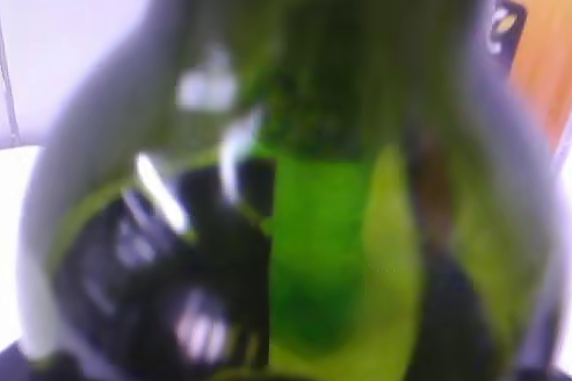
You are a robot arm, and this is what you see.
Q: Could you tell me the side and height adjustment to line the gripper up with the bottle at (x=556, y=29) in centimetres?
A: right 12.1, up 4.8
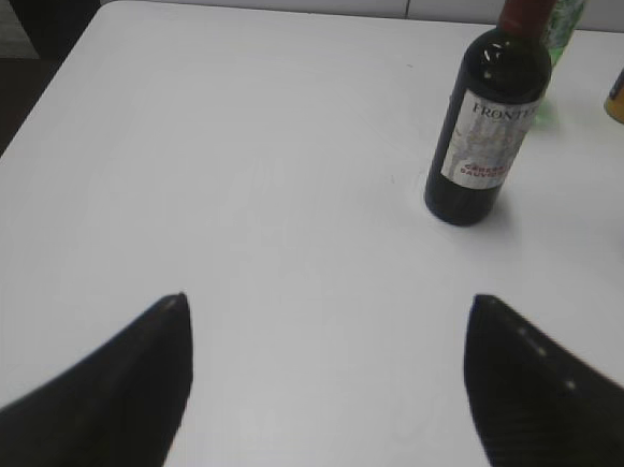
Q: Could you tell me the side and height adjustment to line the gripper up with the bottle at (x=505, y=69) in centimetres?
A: right 11.6, up 2.8
